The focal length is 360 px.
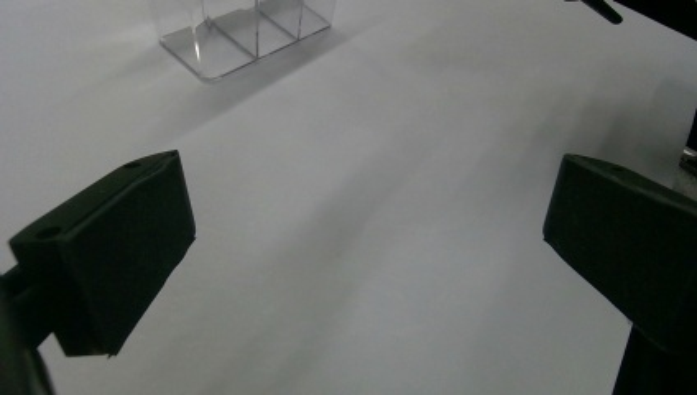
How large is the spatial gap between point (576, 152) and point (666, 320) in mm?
247

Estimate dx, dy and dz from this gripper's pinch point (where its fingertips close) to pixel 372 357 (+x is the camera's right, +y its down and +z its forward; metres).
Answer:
(0.006, 0.078, 0.056)

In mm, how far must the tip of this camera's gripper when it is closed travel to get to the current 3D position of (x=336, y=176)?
110

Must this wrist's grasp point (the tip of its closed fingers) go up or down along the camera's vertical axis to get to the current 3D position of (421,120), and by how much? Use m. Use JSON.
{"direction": "up", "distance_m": 0.051}

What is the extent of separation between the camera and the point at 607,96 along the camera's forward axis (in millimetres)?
326

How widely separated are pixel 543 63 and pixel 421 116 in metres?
0.167

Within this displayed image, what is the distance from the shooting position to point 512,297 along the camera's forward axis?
0.639 feet

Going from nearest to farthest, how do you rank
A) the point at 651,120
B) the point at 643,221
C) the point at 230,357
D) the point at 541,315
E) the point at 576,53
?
the point at 643,221, the point at 230,357, the point at 541,315, the point at 651,120, the point at 576,53

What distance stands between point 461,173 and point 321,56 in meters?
0.141

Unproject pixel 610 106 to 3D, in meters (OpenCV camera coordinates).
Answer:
(0.235, -0.082, 0.318)

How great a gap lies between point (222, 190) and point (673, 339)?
7.39 inches

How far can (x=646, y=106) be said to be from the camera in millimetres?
329

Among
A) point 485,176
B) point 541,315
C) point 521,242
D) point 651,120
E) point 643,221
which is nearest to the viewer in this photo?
point 643,221

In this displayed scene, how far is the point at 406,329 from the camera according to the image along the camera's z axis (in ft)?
0.572

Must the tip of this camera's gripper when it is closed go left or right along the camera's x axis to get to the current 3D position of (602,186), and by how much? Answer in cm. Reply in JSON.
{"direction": "right", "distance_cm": 4.8}

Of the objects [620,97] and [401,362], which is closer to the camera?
[401,362]

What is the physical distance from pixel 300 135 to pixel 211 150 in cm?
5.5

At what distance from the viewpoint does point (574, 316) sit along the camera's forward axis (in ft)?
0.641

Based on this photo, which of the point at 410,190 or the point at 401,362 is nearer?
the point at 401,362

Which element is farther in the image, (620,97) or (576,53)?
(576,53)

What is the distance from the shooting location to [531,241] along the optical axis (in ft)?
0.714

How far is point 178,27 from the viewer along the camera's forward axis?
0.219 metres

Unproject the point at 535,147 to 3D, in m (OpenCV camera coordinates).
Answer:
(0.140, -0.038, 0.266)

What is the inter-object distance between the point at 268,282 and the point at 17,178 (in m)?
0.137

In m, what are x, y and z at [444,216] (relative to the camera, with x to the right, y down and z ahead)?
(0.058, 0.011, 0.216)

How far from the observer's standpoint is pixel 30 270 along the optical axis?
2.19 inches

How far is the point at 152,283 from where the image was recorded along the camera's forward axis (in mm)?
74
